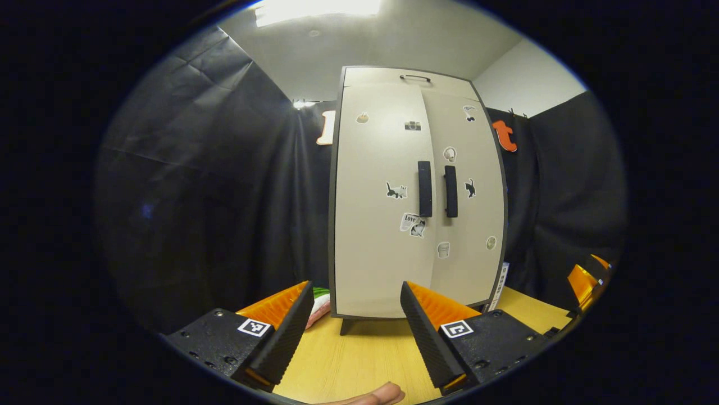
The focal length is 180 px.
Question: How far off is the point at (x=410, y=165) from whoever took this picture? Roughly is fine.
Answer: 385 mm

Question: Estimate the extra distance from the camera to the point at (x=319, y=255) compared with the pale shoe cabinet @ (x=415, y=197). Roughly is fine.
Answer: 594 mm

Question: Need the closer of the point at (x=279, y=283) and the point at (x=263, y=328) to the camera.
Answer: the point at (x=263, y=328)

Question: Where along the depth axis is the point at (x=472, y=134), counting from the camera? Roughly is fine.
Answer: 420 mm

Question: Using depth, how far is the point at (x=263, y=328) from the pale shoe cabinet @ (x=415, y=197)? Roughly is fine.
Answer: 371 mm

